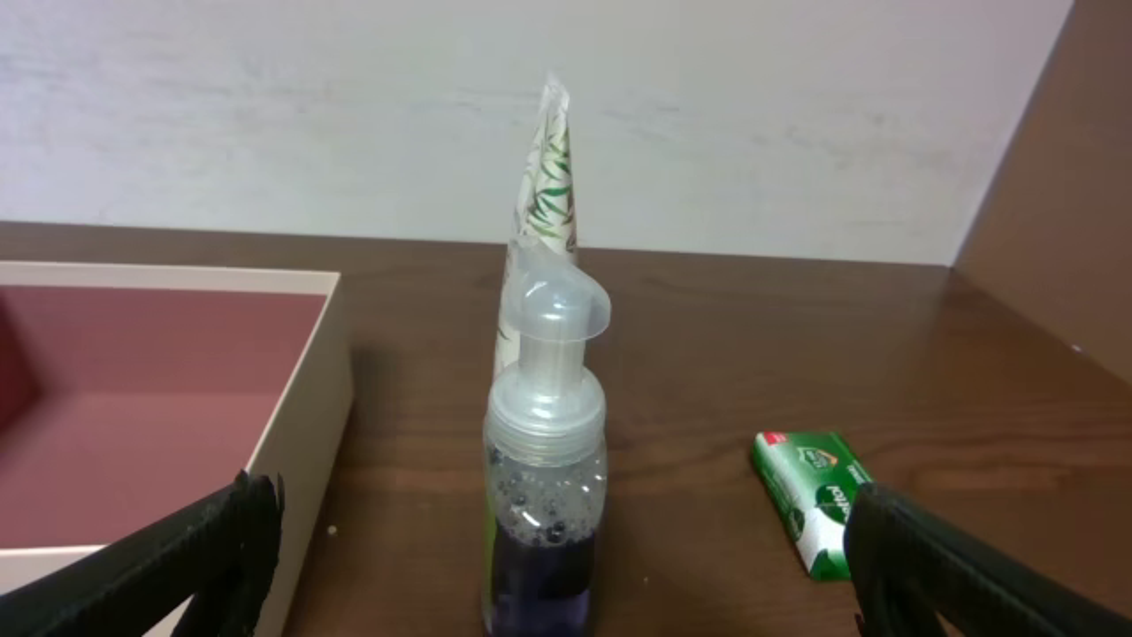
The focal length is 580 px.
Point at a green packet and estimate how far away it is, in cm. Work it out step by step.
Location: (809, 499)
Edges: (780, 517), (869, 472)
Apparent size = √((869 − 780)² + (517 − 472)²) = 100 px
Actual size ≈ 5.6 cm
Distance from the camera = focal length × actual size / apparent size = 580 × 5.6 / 100 = 32.5 cm
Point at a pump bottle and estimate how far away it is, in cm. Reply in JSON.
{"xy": [543, 487], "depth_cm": 18.8}
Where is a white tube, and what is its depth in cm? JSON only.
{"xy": [538, 186], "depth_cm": 25.5}
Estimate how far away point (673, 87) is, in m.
0.542
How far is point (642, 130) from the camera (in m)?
0.561
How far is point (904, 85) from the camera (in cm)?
55.5
